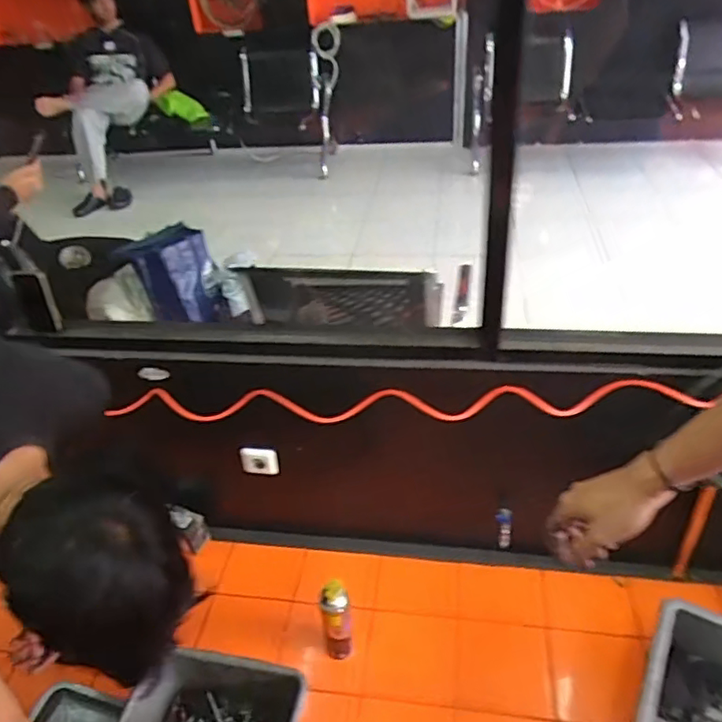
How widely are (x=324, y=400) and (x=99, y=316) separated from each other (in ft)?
2.414

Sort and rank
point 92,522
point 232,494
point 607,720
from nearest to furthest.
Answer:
point 92,522 → point 607,720 → point 232,494

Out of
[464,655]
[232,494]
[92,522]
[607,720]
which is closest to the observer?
[92,522]

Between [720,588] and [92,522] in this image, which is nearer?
[92,522]

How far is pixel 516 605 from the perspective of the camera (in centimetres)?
137.9

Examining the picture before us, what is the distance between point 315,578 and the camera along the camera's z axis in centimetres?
146.5

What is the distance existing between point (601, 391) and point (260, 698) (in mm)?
912

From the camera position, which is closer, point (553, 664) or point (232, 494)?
point (553, 664)

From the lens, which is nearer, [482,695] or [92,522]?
[92,522]

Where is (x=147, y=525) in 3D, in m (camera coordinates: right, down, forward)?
(-0.241, 0.185, 0.674)

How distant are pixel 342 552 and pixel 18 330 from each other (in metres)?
0.921

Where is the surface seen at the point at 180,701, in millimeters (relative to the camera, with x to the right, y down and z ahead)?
(-377, 714, 1256)

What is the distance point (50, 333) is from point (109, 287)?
1.234 ft

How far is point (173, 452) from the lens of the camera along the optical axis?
136.7 centimetres

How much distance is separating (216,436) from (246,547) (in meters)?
0.354

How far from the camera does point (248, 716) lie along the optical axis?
1.201m

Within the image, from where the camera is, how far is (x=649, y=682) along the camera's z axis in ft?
3.486

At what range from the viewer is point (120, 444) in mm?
1291

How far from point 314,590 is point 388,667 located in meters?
0.245

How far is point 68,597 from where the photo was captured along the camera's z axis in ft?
2.080

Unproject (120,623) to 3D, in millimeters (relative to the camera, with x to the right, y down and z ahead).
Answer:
(-266, 289, 661)

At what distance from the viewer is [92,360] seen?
1.295 metres

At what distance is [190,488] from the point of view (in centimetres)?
144.8
